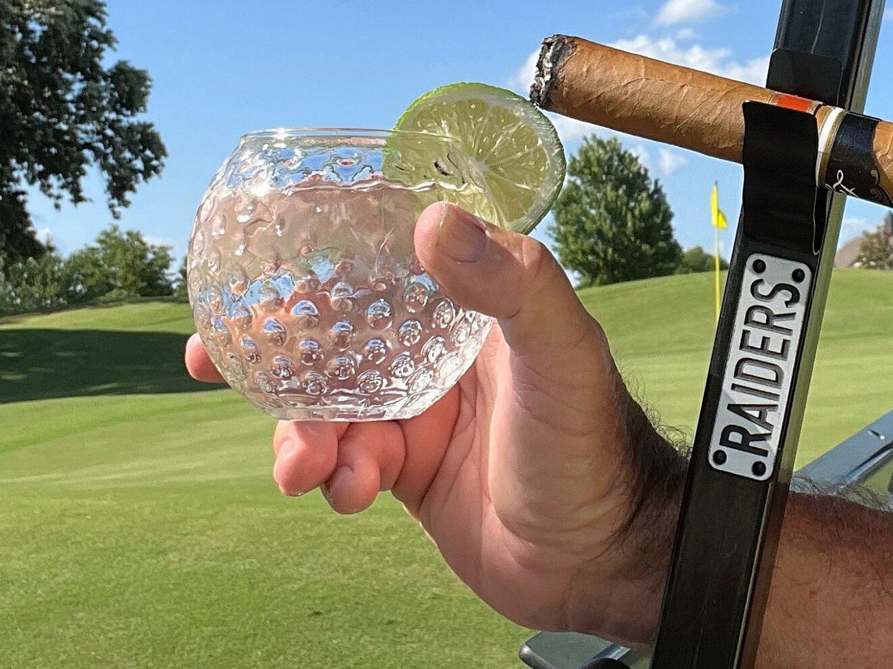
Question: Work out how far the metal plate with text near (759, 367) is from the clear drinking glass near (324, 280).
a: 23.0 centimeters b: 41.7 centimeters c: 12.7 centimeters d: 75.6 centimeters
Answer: c: 12.7 centimeters

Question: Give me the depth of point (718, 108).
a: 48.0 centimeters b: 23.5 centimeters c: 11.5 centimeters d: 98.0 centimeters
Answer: a: 48.0 centimeters

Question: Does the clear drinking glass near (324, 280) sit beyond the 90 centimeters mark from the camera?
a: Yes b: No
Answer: b: No

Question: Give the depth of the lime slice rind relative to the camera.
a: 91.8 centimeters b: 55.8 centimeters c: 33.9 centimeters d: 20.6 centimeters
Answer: b: 55.8 centimeters

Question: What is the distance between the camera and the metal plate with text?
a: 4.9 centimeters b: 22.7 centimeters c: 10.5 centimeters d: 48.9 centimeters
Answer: d: 48.9 centimeters

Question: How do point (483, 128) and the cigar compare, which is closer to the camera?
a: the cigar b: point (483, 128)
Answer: a: the cigar

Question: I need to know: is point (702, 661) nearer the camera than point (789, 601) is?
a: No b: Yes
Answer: b: Yes

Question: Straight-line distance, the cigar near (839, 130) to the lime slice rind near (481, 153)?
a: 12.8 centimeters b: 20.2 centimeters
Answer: a: 12.8 centimeters

